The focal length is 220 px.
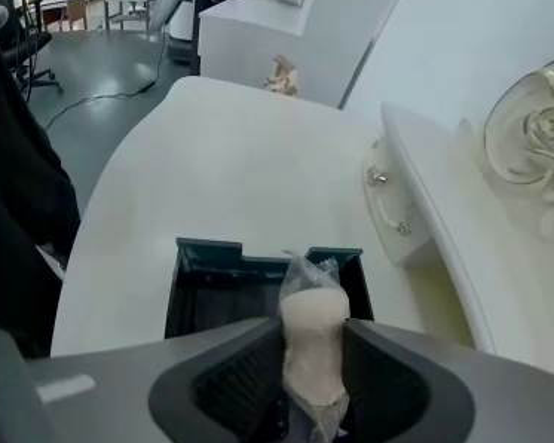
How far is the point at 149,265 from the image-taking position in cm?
18.3

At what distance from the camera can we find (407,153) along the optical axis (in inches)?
7.67

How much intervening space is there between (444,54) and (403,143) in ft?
1.160

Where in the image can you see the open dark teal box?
[205, 287]

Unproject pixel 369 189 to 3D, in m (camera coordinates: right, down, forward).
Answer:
(0.114, -0.040, 0.260)

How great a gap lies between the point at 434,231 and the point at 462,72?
367mm

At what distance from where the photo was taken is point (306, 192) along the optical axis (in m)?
0.260

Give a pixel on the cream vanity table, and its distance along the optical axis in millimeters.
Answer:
(214,174), 246 millimeters

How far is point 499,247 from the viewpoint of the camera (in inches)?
5.71

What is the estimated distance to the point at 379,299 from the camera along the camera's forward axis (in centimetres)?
20.1

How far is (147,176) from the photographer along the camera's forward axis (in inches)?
8.95

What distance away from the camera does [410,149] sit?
0.200 m

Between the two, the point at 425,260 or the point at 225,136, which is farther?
the point at 225,136

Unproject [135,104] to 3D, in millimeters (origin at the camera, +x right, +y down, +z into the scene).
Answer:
(-1040, -817, 1412)

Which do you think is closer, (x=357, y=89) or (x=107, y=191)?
(x=107, y=191)

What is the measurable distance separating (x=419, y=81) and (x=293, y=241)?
495 millimetres

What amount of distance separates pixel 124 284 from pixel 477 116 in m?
0.499

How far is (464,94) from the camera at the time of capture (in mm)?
274

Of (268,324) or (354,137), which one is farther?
(354,137)
